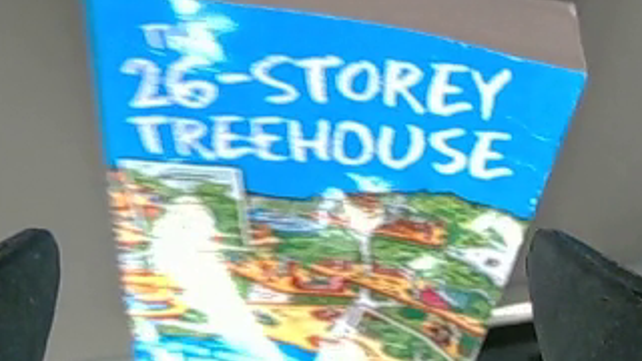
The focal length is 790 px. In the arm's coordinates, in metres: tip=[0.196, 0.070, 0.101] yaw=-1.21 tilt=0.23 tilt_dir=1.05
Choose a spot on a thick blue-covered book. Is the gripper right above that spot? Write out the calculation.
Thick blue-covered book: at (332, 141)
Where the gripper would land: (335, 47)
Gap right in the image ~ 0.000 m
Gap up in the image ~ -0.033 m
Image right, in the arm's axes = (cos(yaw), sin(yaw)) = (cos(-1.21), sin(-1.21)) = (0.353, -0.936)
Image up, in the arm's axes = (-sin(yaw), cos(yaw)) = (0.936, 0.353)
Move = gap right * image right + gap up * image up = 0.000 * (0.353, -0.936) + (-0.033) * (0.936, 0.353) = (-0.031, -0.012) m
Goal = tip + move = (0.196, 0.070) + (-0.031, -0.012) = (0.165, 0.058) m
Distance to move = sqrt((-0.031)**2 + (-0.012)**2) = 0.033 m
Lined up (within 0.02 m)? 0.033 >= 0.02, so no
